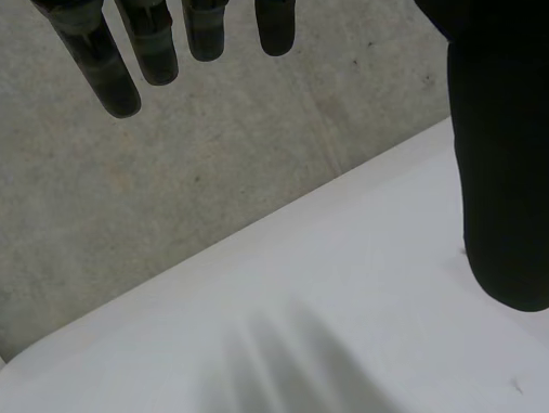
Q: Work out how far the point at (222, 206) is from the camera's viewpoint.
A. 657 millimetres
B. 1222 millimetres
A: A
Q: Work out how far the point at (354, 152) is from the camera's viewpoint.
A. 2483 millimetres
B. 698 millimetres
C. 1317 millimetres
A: B
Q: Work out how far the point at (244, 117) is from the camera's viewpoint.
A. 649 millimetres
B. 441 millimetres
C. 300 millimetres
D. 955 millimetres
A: A
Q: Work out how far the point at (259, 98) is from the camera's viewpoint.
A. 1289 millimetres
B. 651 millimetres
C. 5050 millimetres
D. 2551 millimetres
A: B
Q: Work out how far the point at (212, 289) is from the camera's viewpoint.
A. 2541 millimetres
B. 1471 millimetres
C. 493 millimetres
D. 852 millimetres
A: C
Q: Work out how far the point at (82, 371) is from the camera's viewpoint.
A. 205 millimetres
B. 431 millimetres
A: B
